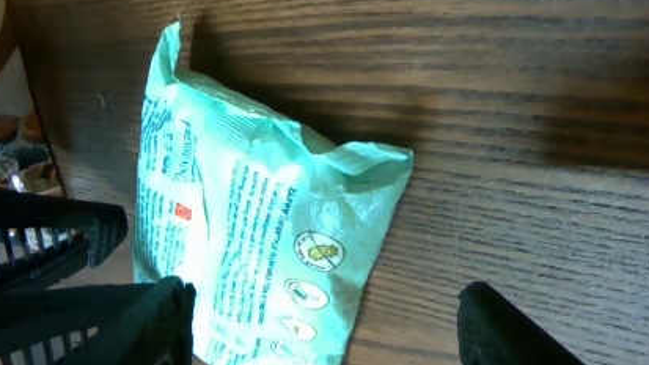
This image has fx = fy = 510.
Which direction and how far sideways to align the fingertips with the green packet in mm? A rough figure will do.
Left: 17mm
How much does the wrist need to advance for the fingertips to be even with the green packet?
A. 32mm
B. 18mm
A.
